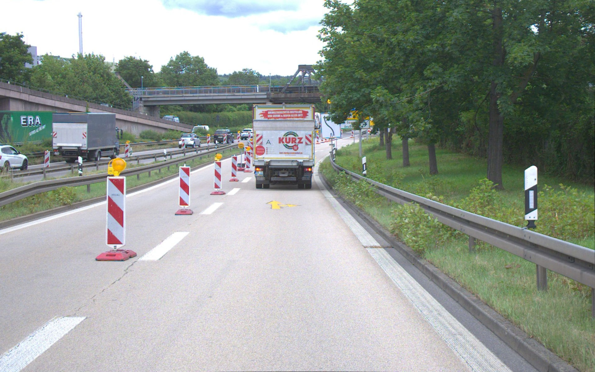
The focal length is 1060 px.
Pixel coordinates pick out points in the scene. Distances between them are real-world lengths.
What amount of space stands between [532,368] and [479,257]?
20.1ft

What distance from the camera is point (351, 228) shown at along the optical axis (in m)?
23.3

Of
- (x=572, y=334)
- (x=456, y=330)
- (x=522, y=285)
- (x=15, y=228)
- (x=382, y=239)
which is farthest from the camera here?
(x=15, y=228)

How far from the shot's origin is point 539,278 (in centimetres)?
1183

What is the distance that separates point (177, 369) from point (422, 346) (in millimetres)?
2205

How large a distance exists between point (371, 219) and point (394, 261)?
9725 millimetres

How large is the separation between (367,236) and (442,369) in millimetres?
13108

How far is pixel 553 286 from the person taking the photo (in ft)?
35.0

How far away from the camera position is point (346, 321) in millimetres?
10425

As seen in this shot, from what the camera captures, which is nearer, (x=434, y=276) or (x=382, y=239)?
(x=434, y=276)

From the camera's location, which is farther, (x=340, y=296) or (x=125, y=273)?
(x=125, y=273)

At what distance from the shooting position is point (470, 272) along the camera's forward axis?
12.6 metres

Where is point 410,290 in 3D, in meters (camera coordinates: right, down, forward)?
(1.39, 1.30, 12.84)

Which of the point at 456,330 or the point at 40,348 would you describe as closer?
the point at 40,348

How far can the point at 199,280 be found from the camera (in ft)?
45.2

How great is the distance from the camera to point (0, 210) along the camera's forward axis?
24.0 meters

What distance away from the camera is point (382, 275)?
47.3ft

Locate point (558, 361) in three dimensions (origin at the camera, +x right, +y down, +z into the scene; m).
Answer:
(1.90, 1.29, 7.66)

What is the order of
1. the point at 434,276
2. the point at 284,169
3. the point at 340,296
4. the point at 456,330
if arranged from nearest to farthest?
the point at 456,330 < the point at 340,296 < the point at 434,276 < the point at 284,169

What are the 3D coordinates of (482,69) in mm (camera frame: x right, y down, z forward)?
(5080, -3055, 28910)

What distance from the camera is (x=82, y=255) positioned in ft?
56.1

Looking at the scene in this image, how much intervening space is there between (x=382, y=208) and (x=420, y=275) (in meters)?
12.2

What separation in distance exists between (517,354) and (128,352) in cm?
316
